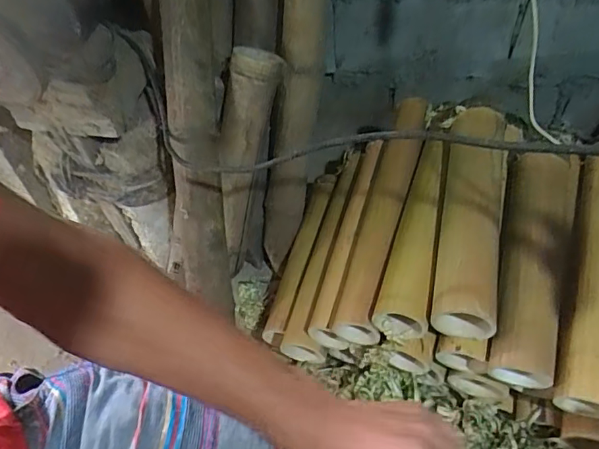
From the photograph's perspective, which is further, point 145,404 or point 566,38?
point 566,38

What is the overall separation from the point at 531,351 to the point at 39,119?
2.364 feet

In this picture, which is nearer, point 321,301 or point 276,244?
point 321,301

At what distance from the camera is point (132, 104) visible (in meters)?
0.742

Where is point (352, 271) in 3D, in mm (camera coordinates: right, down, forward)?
(79, 70, 720)

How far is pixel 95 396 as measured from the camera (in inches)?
16.57

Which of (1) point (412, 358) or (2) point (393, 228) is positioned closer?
(1) point (412, 358)

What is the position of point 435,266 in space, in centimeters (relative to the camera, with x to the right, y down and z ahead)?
(17.2, 5.3, 61.6)

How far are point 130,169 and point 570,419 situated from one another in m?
0.708

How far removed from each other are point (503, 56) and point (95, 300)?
1050mm

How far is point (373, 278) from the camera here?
0.683m

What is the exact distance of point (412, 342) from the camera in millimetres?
631

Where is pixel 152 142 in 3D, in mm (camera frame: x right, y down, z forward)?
(-240, -134, 794)

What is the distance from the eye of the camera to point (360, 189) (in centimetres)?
81.7

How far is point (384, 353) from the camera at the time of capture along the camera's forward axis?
644 mm

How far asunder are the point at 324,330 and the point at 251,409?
0.356 metres

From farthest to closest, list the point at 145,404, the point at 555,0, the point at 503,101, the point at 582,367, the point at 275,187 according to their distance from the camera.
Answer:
the point at 503,101 → the point at 555,0 → the point at 275,187 → the point at 582,367 → the point at 145,404

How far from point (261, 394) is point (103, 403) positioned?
16.6 cm

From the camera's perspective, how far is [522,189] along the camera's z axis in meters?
0.679

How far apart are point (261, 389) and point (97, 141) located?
557mm

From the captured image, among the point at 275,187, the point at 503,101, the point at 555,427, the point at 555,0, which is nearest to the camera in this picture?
the point at 555,427

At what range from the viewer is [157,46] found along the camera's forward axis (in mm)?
693

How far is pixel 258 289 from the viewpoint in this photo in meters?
0.948
